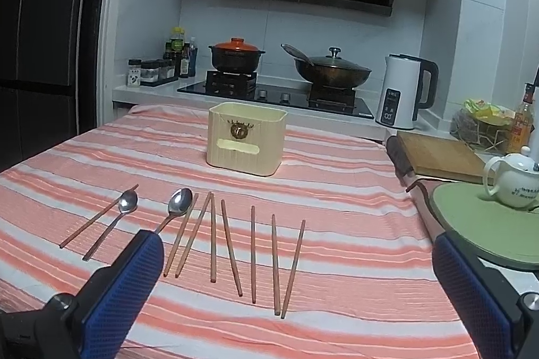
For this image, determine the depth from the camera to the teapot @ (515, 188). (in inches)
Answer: That's 19.0 inches.
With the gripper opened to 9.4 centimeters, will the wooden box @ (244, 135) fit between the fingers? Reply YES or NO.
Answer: NO
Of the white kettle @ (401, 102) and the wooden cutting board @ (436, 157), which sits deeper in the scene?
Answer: The white kettle is the more distant one.
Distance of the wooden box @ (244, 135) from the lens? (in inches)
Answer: The wooden box @ (244, 135) sits about 27.2 inches away.
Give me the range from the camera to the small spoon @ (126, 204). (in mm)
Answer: About 481 millimeters from the camera.
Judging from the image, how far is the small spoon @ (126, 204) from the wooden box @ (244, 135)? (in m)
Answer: 0.294 meters
